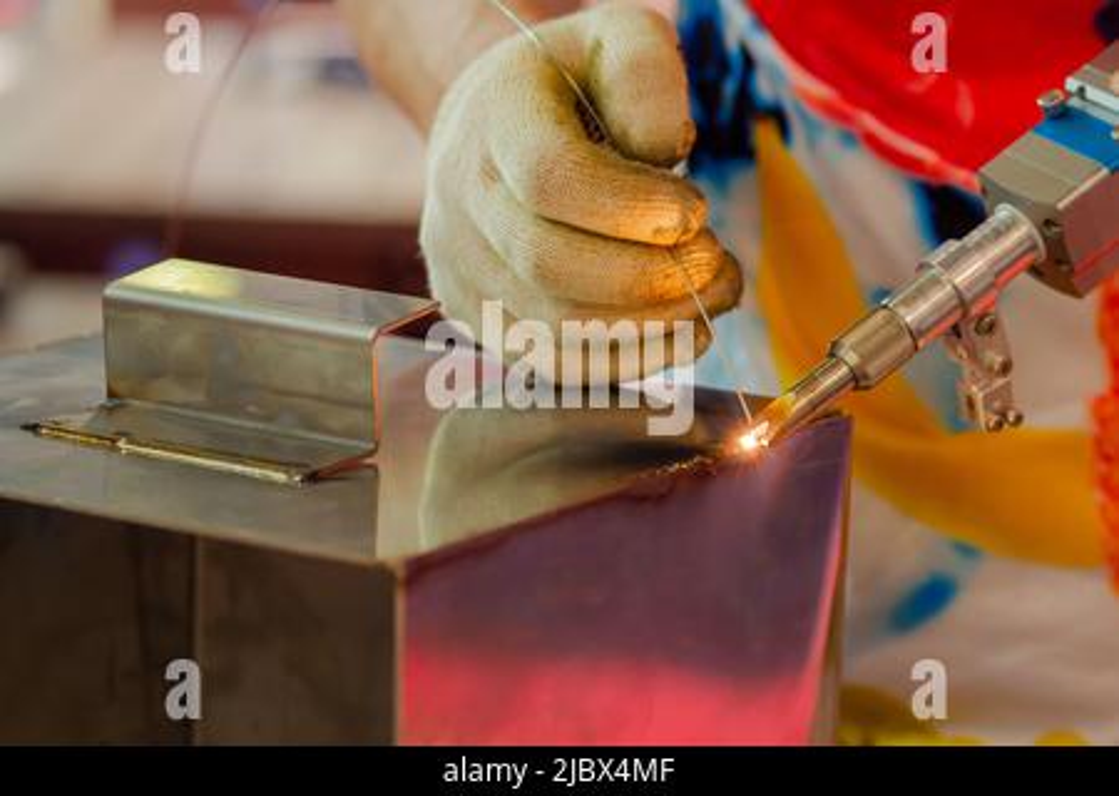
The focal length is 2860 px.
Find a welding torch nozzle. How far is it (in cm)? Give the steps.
Location: (911, 319)
Opposite edges: (757, 436), (1033, 225)
Span in pixels = √((1033 - 757)² + (436 - 225)²) = 347 px
True span ≈ 10.5 cm
Depth = focal length × true span / span in pixels = 2860 × 10.5 / 347 = 86.5 cm
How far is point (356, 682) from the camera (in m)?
0.803
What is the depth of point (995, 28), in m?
1.030
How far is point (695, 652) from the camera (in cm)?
88.7
